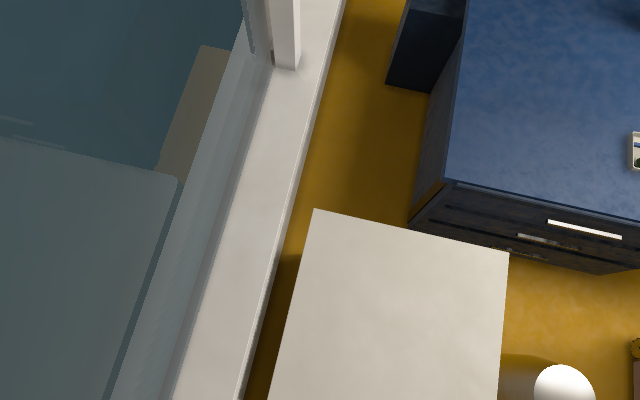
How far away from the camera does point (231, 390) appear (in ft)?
3.513

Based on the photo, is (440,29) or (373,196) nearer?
(440,29)

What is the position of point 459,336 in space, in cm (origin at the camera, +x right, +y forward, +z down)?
(42.2, 123.7, 41.3)

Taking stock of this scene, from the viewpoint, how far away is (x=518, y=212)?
5.229 feet

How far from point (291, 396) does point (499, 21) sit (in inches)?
63.59

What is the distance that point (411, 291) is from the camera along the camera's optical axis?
1.272 m

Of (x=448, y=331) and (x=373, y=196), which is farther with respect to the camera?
(x=373, y=196)

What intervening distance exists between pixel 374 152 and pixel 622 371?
166.6 centimetres

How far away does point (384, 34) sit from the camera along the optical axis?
2.581 m

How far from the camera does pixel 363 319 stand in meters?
1.242

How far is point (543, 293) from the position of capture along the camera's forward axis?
6.992 feet

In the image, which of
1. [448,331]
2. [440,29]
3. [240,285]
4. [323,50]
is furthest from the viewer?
[440,29]

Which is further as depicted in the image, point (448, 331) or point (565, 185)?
point (565, 185)

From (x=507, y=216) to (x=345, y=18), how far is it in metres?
1.660

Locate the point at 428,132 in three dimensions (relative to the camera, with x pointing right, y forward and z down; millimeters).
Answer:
(593, 2233, -369)

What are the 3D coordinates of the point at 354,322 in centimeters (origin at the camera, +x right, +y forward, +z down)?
(10.5, 123.8, 37.1)

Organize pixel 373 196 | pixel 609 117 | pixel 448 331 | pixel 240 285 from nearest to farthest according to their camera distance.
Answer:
1. pixel 240 285
2. pixel 448 331
3. pixel 609 117
4. pixel 373 196

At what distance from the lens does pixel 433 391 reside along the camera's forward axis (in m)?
1.188

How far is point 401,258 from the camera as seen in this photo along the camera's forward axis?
4.270 feet

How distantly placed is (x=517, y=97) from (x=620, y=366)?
4.928ft

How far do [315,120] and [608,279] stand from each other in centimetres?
180.2

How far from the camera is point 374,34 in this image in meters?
2.579

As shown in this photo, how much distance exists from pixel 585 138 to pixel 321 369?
1273 millimetres
